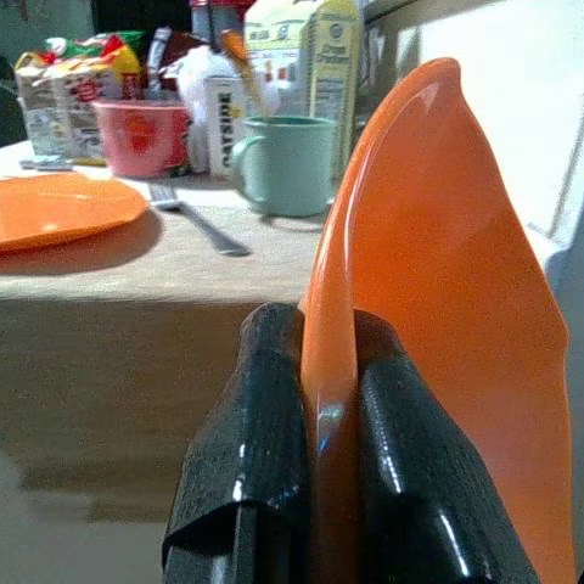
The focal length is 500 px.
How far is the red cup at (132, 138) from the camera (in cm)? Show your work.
Actual size ≈ 9.7 cm
Edge pixels: (102, 138), (185, 138)
Size in pixels = 185 - 102 = 83 px
Distance = focal length * actual size / size in pixels = 500 * 9.7 / 83 = 58.4 cm
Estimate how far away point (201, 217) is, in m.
0.431
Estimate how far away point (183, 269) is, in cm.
32.3
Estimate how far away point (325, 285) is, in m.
0.076
